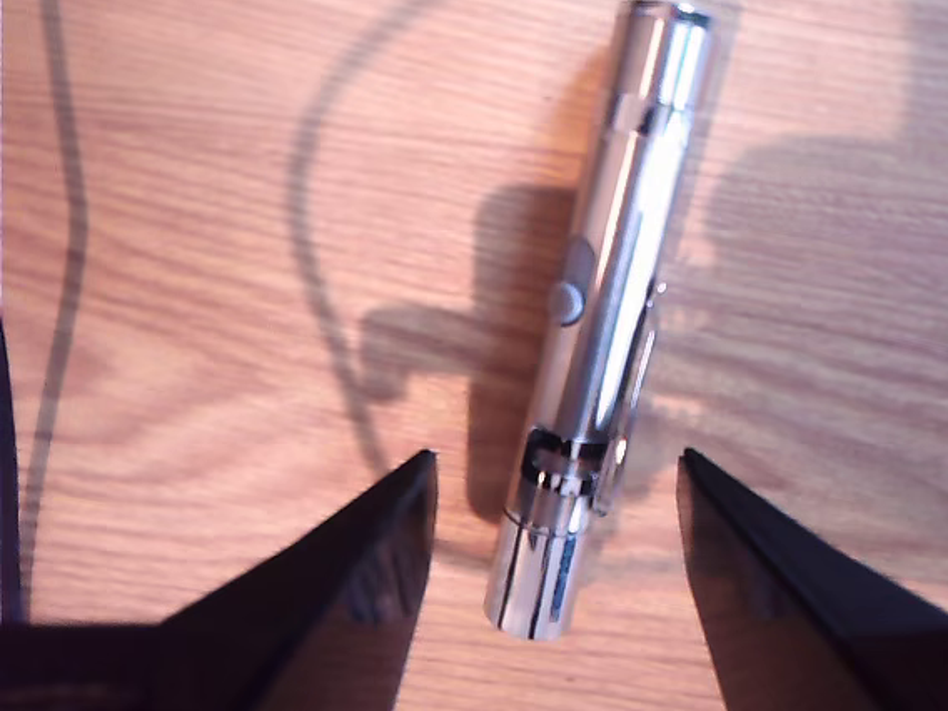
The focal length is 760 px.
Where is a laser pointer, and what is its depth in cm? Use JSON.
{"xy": [596, 317], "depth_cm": 12.6}
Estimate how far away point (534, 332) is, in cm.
14.3
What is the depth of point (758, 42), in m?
0.127
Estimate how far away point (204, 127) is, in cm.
14.7
